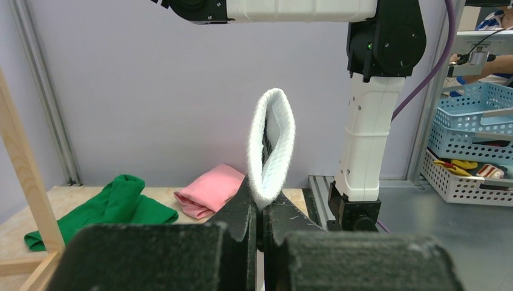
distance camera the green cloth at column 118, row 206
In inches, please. 20.6 in
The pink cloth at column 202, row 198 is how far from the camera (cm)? 61.4 cm
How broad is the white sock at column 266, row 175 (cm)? 2.0 cm
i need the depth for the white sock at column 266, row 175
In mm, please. 108 mm
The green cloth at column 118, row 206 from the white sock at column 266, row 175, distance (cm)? 51.8 cm
